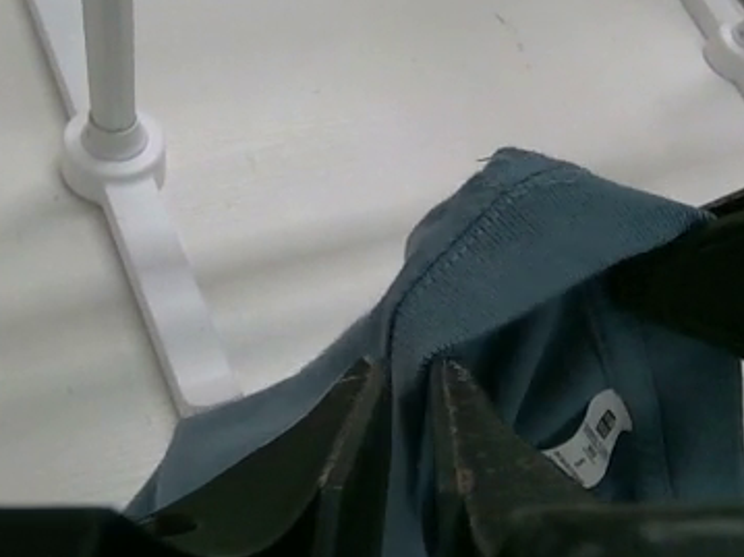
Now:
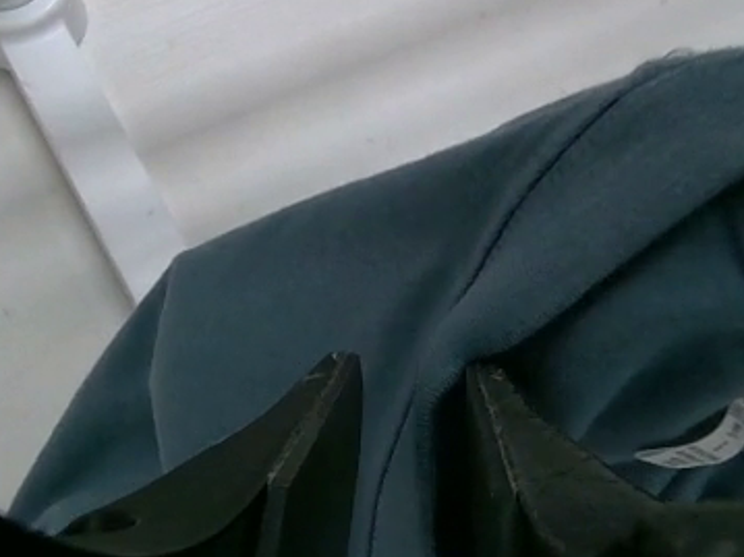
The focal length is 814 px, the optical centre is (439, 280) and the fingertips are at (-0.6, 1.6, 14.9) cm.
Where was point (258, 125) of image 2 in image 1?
[290, 274]
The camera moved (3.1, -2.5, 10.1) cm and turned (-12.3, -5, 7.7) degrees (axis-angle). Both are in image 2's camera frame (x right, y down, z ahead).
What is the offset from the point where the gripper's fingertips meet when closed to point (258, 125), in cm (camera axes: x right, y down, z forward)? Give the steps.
Match in image 1: (290, 274)
Lens distortion: small
Without the rotation = (290, 274) rotated by (12.3, 5, -7.7) degrees = (349, 114)
Parallax in x = 349 - 258 = 91 px
Pixels from centre = 349 - 439 = -90 px
Depth = (focal length * move right - pixels from centre * move ahead) / parallax = (814 * 3.1 - (-90) * 10.1) / 91 = (2523.4 - (-909)) / 91 = 3432.4 / 91 = 37.7 cm
Right of the camera = (x - centre x) * depth / focal length = (258 - 439) * 37.7 / 814 = -8.4 cm
Down from the camera = (y - centre y) * depth / focal length = (125 - 280) * 37.7 / 814 = -7.2 cm
From the fingertips = (right, down, depth) - fingertips = (-8.4, -7.2, 37.7) - (-0.6, 1.6, 14.9) = (-7.8, -8.8, 22.8) cm
Between the fingers? no
